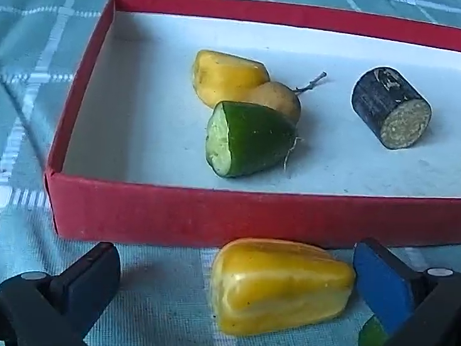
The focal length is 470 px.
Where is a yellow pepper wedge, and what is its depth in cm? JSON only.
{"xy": [281, 285], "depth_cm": 14.1}
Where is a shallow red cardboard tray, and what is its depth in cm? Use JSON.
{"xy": [331, 216], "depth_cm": 17.0}
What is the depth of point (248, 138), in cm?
19.8
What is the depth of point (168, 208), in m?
0.160
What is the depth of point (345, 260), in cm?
18.2
